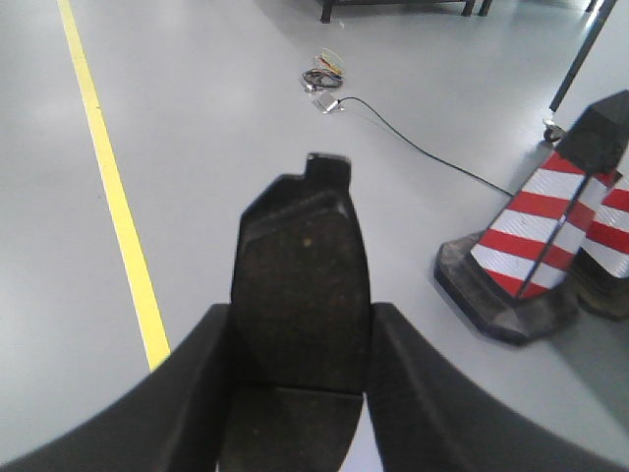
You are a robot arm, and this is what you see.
> Depth of the spot at pixel (34,177) minus depth of the spot at pixel (574,188) (cm)? Answer in JSON.
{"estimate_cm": 41}
> Depth of the spot at pixel (621,289) minus depth of the spot at pixel (86,370) (cm)? Answer in JSON.
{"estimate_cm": 40}
> Depth of the spot at pixel (141,263) minus depth of the spot at pixel (19,427) (cm)? Answer in JSON.
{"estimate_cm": 36}
> Roughly how far is the spot at pixel (19,427) from the spot at pixel (621,289) in the actual scene (cm)? Answer in JSON.
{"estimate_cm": 169}
> Distance from camera to the spot at pixel (516,86): does it exceed 540 cm? Answer in JSON.
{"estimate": false}
> Judging from the image, how far is the spot at pixel (574,188) from the spot at pixel (141,263) (cm)? Answer in JSON.
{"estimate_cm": 115}
